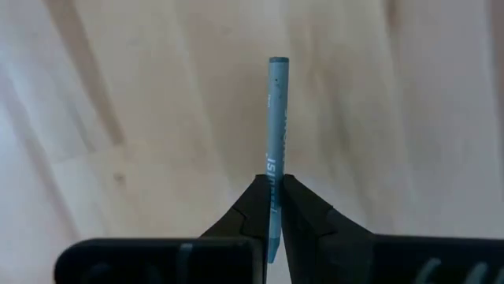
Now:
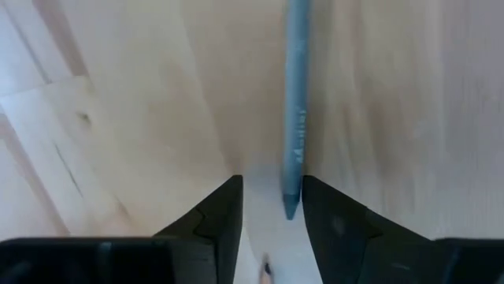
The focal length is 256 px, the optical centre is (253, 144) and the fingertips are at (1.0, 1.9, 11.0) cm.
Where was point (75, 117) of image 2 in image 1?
[111, 178]
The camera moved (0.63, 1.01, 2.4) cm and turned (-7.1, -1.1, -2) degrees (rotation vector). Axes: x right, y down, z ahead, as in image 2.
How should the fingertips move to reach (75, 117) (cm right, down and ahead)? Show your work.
In image 1: (111, 178)
Lens distortion: small
Without the rotation = (111, 178) rotated by (7.1, 1.1, 2) degrees = (118, 141)
Parallax in x = 118 − 75 = 43 px
Pixels from centre = 118 − 253 = -135 px
Depth = (focal length × move right − pixels from centre × move ahead) ÷ parallax = (256 × 0.63 − (-135) × 2.4) ÷ 43 = (161.28 − (-324)) ÷ 43 = 485.28 ÷ 43 = 11.3 cm
Right of the camera = (x − centre x) × depth ÷ focal length = (75 − 253) × 11.3 ÷ 256 = -7.9 cm
Down from the camera = (y − centre y) × depth ÷ focal length = (117 − 144) × 11.3 ÷ 256 = -1.2 cm
Offset = (right, down, depth) − fingertips = (-7.9, -1.2, 11.3) − (1.0, 1.9, 11.0) = (-8.9, -3.1, 0.3) cm
Would the fingertips close on that exact spot? no
